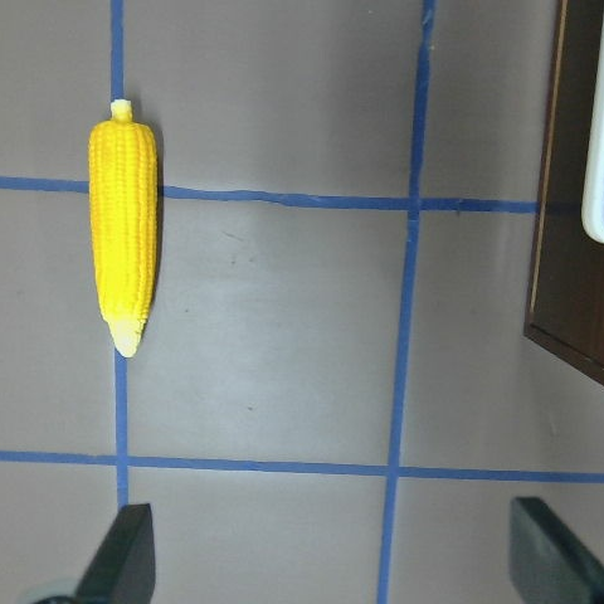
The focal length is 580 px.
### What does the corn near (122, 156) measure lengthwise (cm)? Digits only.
19.8

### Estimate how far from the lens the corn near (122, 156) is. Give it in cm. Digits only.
42.6

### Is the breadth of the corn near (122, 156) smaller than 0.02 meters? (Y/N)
N

